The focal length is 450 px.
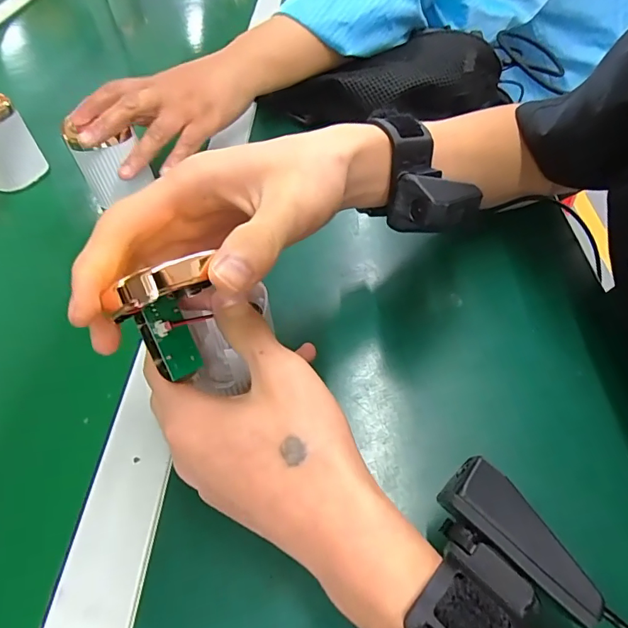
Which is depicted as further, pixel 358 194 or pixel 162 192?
pixel 358 194

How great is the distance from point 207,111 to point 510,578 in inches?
15.50

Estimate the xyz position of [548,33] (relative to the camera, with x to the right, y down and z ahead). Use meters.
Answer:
(0.333, -0.399, 0.603)

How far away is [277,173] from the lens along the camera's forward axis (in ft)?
0.70

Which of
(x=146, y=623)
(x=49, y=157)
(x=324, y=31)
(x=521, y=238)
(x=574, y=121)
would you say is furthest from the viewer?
(x=49, y=157)

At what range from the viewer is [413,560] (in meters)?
0.17

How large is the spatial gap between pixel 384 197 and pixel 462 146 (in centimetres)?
6.9

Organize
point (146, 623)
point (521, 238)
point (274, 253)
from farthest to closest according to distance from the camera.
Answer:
point (521, 238) → point (146, 623) → point (274, 253)

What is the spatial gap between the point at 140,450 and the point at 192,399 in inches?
3.31

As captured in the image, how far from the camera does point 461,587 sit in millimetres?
165

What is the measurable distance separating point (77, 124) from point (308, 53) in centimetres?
21.7

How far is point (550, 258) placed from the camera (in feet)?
1.25

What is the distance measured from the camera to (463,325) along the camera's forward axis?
0.32m

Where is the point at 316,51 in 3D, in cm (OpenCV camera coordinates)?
(0.3, -25.4, 42.5)

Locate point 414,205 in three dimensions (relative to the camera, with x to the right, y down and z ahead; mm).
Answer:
(57, -62, 249)

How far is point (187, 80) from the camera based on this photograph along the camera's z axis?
0.39m

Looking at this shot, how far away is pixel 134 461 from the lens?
0.27 m

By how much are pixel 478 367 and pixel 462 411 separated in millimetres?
34

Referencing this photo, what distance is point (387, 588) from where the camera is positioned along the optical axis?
0.546 feet

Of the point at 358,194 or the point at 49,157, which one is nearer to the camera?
the point at 358,194

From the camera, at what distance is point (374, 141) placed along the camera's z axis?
0.26 m

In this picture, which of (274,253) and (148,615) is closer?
(274,253)

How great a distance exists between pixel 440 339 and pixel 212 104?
281 millimetres
